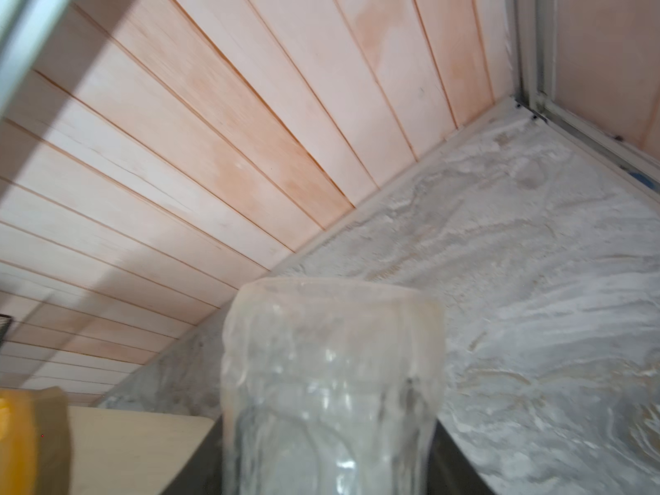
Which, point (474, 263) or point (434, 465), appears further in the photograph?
point (474, 263)

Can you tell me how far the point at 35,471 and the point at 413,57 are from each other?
51.8cm

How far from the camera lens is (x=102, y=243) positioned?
407 mm

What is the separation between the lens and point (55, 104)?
10.75 inches

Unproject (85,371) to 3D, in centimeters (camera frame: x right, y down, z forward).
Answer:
(-55.7, 26.6, 62.5)

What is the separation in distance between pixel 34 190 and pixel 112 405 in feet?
1.736

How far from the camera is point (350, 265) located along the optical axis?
1.326ft

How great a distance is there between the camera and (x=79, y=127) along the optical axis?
294mm

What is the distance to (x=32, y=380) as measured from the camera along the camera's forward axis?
0.603 metres

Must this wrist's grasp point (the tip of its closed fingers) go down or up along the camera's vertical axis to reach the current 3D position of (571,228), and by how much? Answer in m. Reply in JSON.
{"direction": "up", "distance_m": 0.066}

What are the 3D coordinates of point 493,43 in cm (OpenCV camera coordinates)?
(19.8, -23.2, 33.6)

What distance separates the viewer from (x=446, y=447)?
67 mm

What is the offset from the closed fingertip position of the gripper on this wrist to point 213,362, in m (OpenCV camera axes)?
(-0.204, 0.142, 0.398)

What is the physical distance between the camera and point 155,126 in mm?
313

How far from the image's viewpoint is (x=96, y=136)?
30.5 centimetres

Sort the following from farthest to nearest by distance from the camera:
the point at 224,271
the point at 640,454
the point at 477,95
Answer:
the point at 224,271 → the point at 477,95 → the point at 640,454

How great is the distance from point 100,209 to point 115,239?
0.175ft

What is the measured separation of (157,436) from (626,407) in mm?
451

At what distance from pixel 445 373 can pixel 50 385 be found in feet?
2.805

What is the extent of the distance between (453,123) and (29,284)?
68.9 cm

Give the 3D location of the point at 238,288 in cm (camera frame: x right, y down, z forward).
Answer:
(-18.3, 7.6, 55.0)

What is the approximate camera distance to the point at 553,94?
36.1 centimetres

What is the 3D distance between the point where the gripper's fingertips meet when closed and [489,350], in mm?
239

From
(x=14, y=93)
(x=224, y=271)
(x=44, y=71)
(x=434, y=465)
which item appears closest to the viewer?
(x=434, y=465)

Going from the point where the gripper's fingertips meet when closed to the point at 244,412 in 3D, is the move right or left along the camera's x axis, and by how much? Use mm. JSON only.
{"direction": "left", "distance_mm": 18}

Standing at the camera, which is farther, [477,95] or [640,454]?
[477,95]
